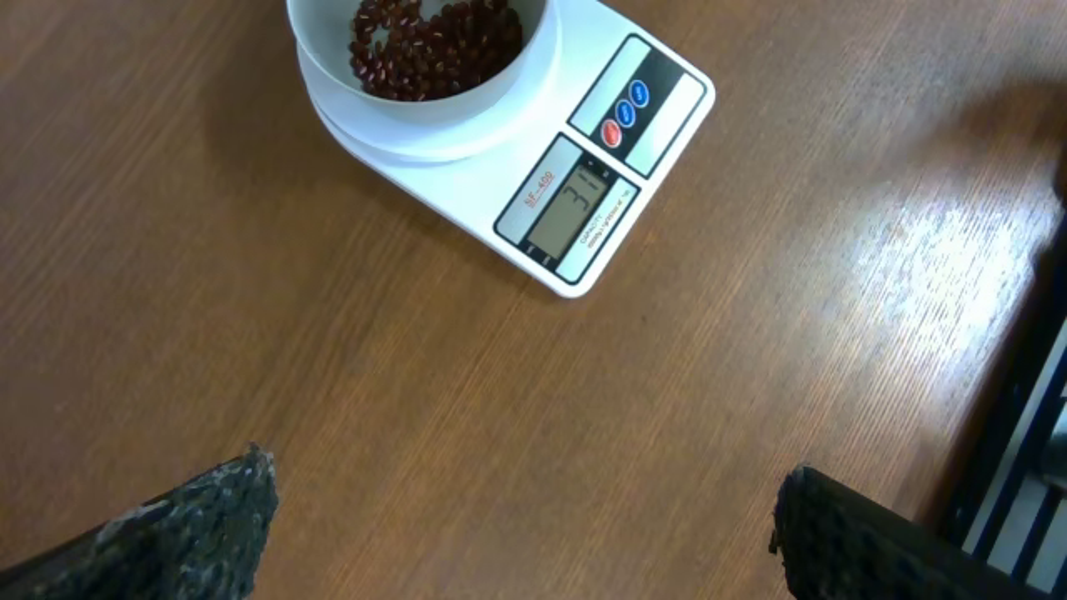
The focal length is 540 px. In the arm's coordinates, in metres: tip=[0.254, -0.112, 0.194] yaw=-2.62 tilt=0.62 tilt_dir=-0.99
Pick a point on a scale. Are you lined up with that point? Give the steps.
Scale: pixel (539, 172)
Where the gripper would land if it went straight down: (545, 423)
Offset right in the image ≈ -0.004 m
Offset up in the image ≈ 0.136 m
Image right, in the arm's axes = (cos(yaw), sin(yaw)) = (cos(-2.62), sin(-2.62)) = (-0.867, -0.498)
Image up, in the arm's axes = (-sin(yaw), cos(yaw)) = (0.498, -0.867)
Move = offset right × image right + offset up × image up = -0.004 × (-0.867, -0.498) + 0.136 × (0.498, -0.867) = (0.071, -0.116) m
Target = tip + move = (0.254, -0.112) + (0.071, -0.116) = (0.325, -0.228) m
Length of the move = √(0.071² + (-0.116)²) = 0.136 m
Lined up (within 0.02 m)? 0.136 ≥ 0.02, so no
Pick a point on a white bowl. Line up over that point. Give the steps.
White bowl: pixel (317, 32)
Where the gripper would land if it went straight down: (545, 423)
Offset right in the image ≈ -0.109 m
Offset up in the image ≈ 0.186 m
Image right, in the arm's axes = (cos(yaw), sin(yaw)) = (cos(-2.62), sin(-2.62)) = (-0.867, -0.498)
Image up, in the arm's axes = (-sin(yaw), cos(yaw)) = (0.498, -0.867)
Move = offset right × image right + offset up × image up = -0.109 × (-0.867, -0.498) + 0.186 × (0.498, -0.867) = (0.187, -0.107) m
Target = tip + move = (0.254, -0.112) + (0.187, -0.107) = (0.441, -0.219) m
Length of the move = √(0.187² + (-0.107)²) = 0.215 m
Already lined up (within 0.02 m)? 0.215 ≥ 0.02, so no
